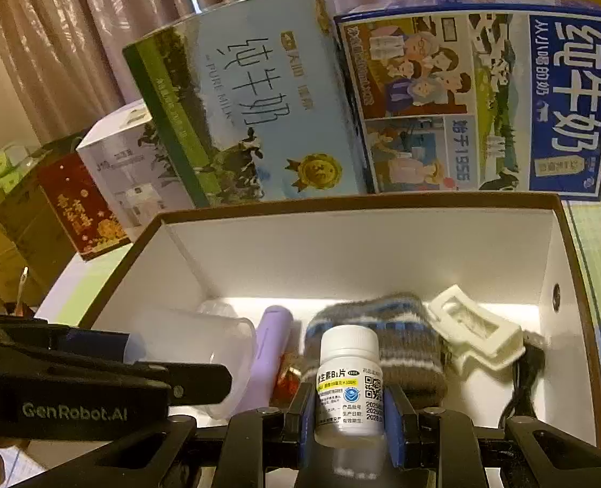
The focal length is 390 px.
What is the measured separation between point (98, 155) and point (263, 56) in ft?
0.828

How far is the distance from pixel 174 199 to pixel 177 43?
0.668 feet

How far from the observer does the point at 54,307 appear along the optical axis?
0.530 meters

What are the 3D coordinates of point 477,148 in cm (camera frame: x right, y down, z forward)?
(18.8, -10.9, 39.9)

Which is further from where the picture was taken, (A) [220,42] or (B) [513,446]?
(A) [220,42]

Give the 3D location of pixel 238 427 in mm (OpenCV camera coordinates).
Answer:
(-15, 42, 85)

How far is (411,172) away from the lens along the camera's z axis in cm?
44.8

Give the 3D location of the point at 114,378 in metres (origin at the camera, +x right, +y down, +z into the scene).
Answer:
(-0.061, 0.041, 0.114)

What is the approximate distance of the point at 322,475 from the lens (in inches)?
8.32

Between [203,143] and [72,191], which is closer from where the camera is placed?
[203,143]

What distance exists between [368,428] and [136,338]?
0.500 feet

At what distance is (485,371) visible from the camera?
0.898 ft

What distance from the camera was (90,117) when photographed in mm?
1534

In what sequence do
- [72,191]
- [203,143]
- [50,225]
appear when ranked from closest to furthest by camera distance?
1. [203,143]
2. [72,191]
3. [50,225]

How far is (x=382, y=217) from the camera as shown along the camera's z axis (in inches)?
11.58

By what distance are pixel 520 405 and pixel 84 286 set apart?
575mm

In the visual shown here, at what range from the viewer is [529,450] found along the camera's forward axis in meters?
0.063

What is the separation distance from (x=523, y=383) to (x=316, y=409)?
0.637 feet

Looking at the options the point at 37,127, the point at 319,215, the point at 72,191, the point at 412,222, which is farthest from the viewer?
the point at 37,127

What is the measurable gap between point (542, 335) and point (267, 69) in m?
0.342

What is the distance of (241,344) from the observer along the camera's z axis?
20.0cm

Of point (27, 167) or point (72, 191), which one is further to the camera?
point (27, 167)

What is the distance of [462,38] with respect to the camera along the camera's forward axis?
0.328 m
